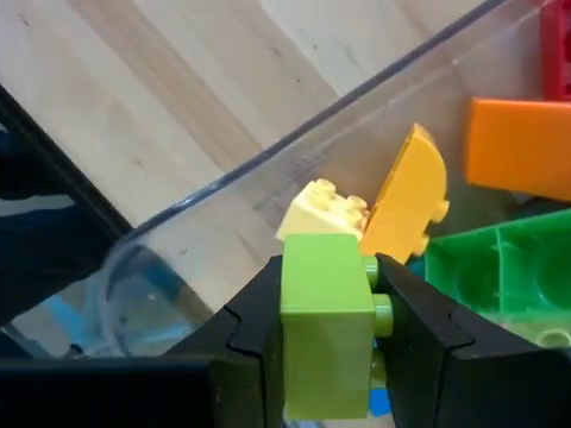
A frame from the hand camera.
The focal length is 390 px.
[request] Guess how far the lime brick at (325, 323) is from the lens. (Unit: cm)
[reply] It's 7.8 centimeters away.
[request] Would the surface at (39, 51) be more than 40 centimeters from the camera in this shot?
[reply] no
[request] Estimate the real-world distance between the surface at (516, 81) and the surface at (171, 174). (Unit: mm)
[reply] Best guess: 169 millimeters.
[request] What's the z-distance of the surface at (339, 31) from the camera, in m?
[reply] Roughly 0.164 meters from the viewpoint.
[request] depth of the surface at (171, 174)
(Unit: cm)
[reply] The surface at (171, 174) sits about 21.3 centimeters away.
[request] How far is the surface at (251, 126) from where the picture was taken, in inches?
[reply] It's about 7.5 inches away.
